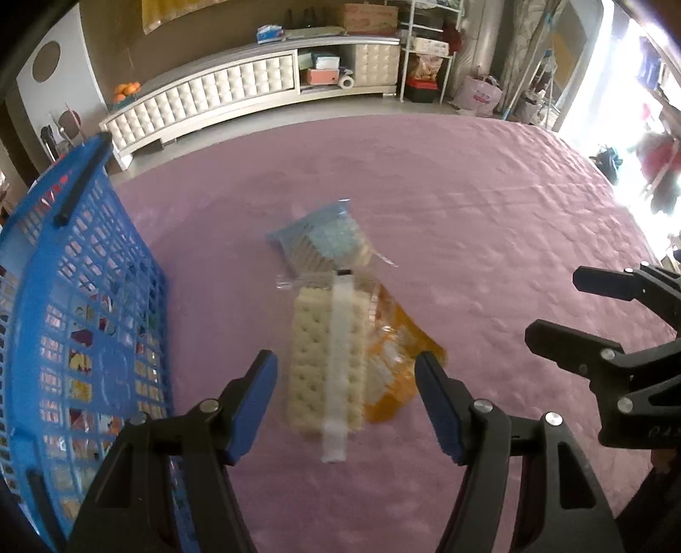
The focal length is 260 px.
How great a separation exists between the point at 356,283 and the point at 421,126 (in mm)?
280

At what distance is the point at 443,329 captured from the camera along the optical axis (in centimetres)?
16.8

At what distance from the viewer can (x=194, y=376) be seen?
0.483ft

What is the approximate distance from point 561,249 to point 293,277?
0.272 metres

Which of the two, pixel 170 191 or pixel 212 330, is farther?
pixel 170 191

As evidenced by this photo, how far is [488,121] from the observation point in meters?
0.337

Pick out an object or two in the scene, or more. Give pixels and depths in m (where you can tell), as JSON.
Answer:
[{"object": "blue basket", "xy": [85, 323]}, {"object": "blue pack", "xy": [325, 244], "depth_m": 0.176}, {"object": "orange bag", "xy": [395, 374], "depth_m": 0.148}]

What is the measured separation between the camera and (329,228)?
182mm

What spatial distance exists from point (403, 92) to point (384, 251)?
62.84 inches

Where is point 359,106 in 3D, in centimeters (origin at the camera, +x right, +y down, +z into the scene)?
(8.2, -101.2, 122.0)

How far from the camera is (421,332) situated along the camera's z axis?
164mm

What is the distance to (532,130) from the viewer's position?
1.138 ft

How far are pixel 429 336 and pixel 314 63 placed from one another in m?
1.526

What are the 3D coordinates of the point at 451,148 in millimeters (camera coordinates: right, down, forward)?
(135, -173, 277)

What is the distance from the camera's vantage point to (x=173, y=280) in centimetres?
18.2

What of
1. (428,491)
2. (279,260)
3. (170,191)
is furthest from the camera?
(170,191)

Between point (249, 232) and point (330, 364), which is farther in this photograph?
point (249, 232)

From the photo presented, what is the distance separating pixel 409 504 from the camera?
4.40 inches
